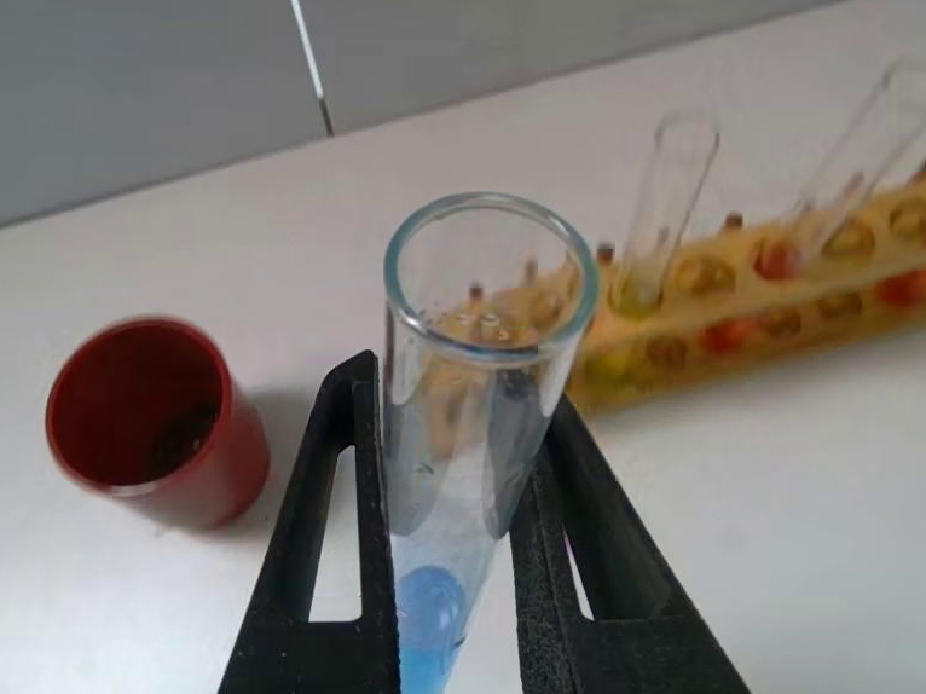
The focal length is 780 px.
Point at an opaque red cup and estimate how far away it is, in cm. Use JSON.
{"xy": [155, 433], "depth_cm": 41.0}
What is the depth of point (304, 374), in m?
0.429
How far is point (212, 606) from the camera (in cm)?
38.5
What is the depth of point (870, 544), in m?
0.353
